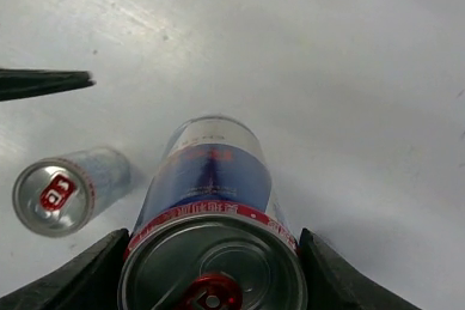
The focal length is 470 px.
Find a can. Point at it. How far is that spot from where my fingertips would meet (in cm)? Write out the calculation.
Where the fingertips would meet: pixel (213, 241), depth ≈ 14.9 cm
Can: pixel (212, 293), depth ≈ 12.1 cm
Forward = object depth − fingertip depth = 12.1 − 14.9 = -2.8 cm
Right of the fingertips ≈ 0.1 cm
Down from the fingertips ≈ 1.0 cm
Distance = √(forward² + right² + down²) = √((-2.8)² + 0.1² + 1.0²) = 3.0 cm
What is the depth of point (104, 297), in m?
0.12
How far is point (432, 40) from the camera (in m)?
0.42
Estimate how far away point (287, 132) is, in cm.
43.0
